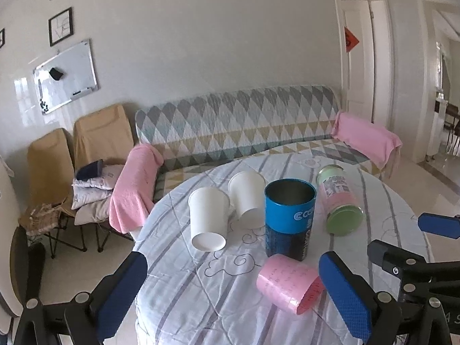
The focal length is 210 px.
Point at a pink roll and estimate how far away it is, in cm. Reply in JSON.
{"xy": [293, 285], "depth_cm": 19.9}
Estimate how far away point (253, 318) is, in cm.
21.8
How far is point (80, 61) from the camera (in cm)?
99.4
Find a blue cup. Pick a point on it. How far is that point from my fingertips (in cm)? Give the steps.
Where the fingertips would meet: pixel (231, 247), depth ≈ 13.1 cm
Blue cup: pixel (289, 198), depth ≈ 27.6 cm
Forward = object depth - fingertip depth = 27.6 - 13.1 = 14.5 cm
Right of the fingertips ≈ 7.9 cm
Down from the fingertips ≈ -2.8 cm
Total distance = √(forward² + right² + down²) = √(14.5² + 7.9² + (-2.8)²) = 16.7 cm
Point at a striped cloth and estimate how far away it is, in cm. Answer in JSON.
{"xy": [211, 336], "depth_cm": 20.4}
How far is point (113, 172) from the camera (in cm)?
121.2
